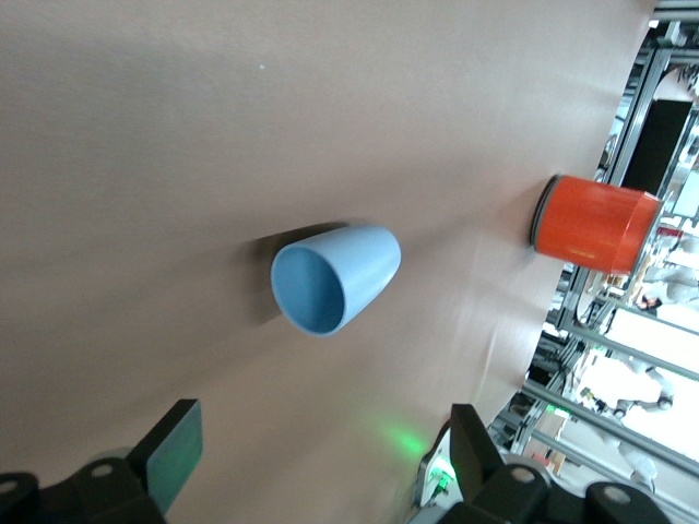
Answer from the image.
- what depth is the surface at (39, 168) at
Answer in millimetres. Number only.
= 202
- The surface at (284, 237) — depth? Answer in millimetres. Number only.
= 347
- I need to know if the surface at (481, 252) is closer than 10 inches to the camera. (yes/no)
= No
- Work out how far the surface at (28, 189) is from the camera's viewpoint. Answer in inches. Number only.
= 7.9
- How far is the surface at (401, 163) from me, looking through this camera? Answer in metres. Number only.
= 0.443
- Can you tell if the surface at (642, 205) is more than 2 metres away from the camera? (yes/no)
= No
